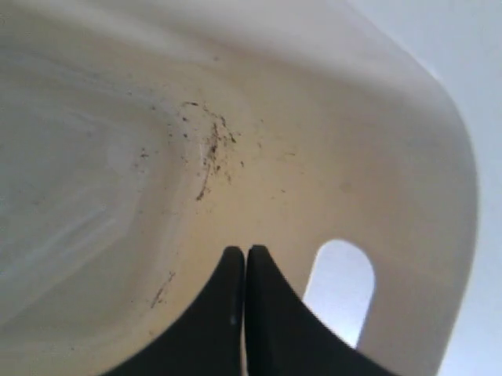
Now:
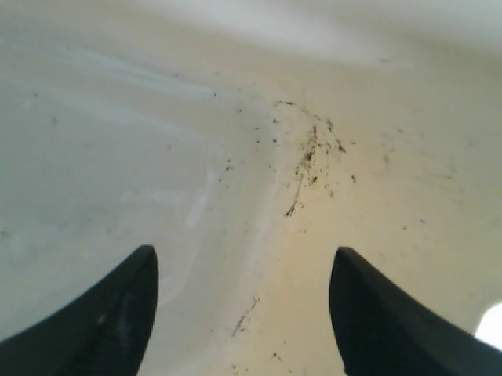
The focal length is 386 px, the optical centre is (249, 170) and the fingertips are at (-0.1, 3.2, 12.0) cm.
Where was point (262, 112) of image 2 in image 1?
[172, 110]
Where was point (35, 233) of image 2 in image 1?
out of view
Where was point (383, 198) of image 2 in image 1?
[260, 176]
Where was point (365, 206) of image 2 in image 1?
[249, 184]
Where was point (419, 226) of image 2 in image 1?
[281, 195]
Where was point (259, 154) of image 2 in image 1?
[172, 147]
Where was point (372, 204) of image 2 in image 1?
[254, 181]
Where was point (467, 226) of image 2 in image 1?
[306, 188]
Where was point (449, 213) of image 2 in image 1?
[297, 180]
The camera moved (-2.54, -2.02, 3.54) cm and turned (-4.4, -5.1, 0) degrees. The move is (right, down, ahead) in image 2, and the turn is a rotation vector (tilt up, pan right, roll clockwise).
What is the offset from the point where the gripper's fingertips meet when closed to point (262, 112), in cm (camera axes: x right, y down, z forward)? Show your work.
Match in image 1: (172, 110)
Lens distortion: small
With the camera's turn undone = (172, 110) rotated by (4.4, 5.1, 0) degrees = (206, 80)
Parallax in x = 206 - 262 = -56 px
Pixels from centre = 206 - 249 = -43 px
Depth = (focal length · move right - pixels from centre · move ahead) / parallax = (386 · (-2.54) - (-43) · 3.54) / (-56) = (-980.44 - (-152.22)) / (-56) = -828.22 / (-56) = 14.8 cm
Right of the camera = (x - centre x) · depth / focal length = (262 - 249) · 14.8 / 386 = 0.5 cm
Down from the camera = (y - centre y) · depth / focal length = (112 - 170) · 14.8 / 386 = -2.2 cm
From the fingertips = (right, down, depth) - fingertips = (0.5, -2.2, 14.8) - (-0.1, 3.2, 12.0) = (0.6, -5.4, 2.8) cm
Would the fingertips close on that exact spot? no
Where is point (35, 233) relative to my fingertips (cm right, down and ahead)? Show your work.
Match in image 1: out of view, so can't triangulate
Depth by eye ≈ 12.7 cm
Right of the camera = (x - centre x) · depth / focal length = (35 - 249) · 12.7 / 386 = -7.0 cm
Down from the camera = (y - centre y) · depth / focal length = (233 - 170) · 12.7 / 386 = 2.1 cm
From the fingertips = (right, down, depth) - fingertips = (-7.0, 2.1, 12.7) - (-0.1, 3.2, 12.0) = (-6.9, -1.1, 0.7) cm
Would the fingertips close on that exact spot? no
